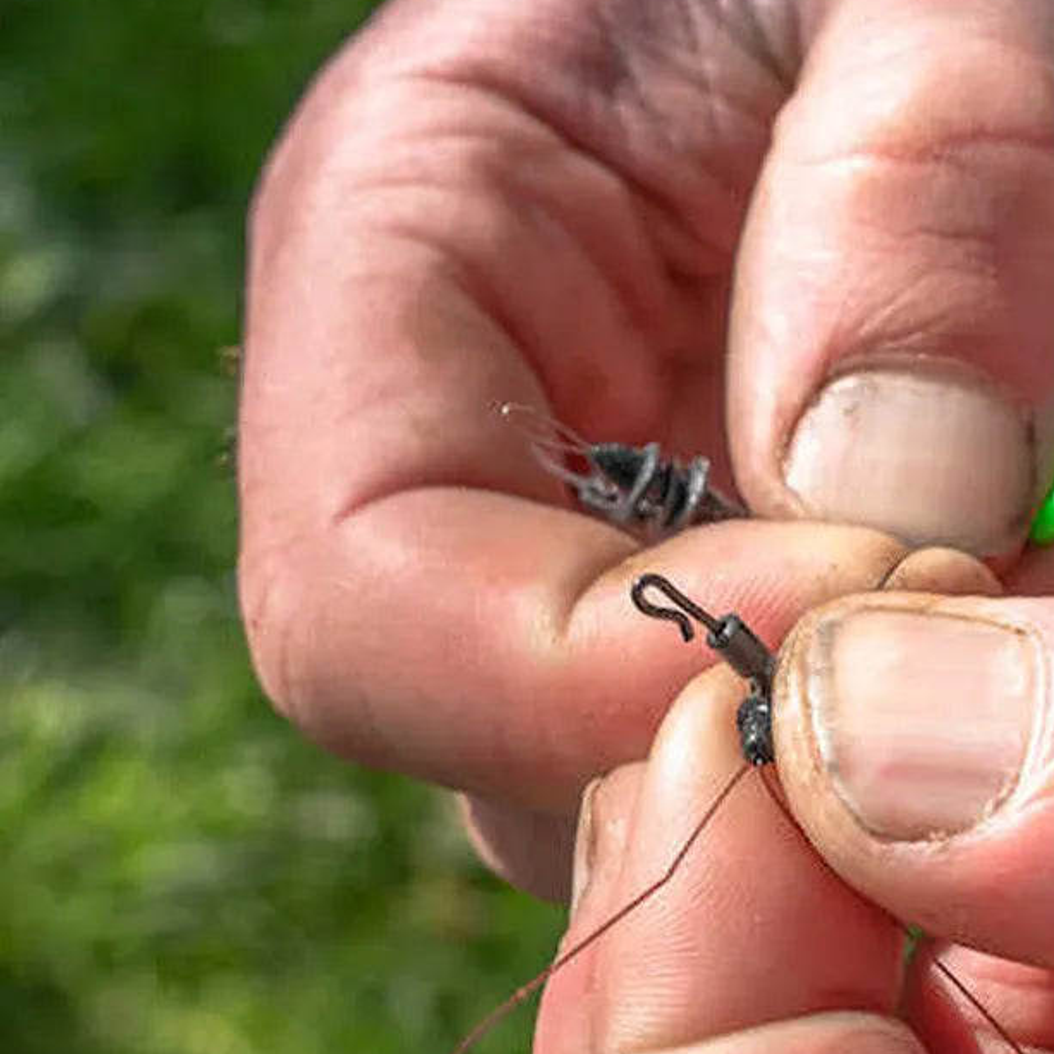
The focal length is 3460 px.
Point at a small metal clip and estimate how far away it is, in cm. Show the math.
Location: (726, 649)
Edges: (657, 573), (774, 757)
Size in pixels = √((774 - 657)² + (757 - 573)²) = 218 px
Actual size ≈ 1.3 cm
Distance from the camera = focal length × actual size / size in pixels = 3460 × 1.3 / 218 = 20.6 cm
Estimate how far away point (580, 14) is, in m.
0.24
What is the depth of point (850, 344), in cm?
22.0
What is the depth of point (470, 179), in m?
0.24
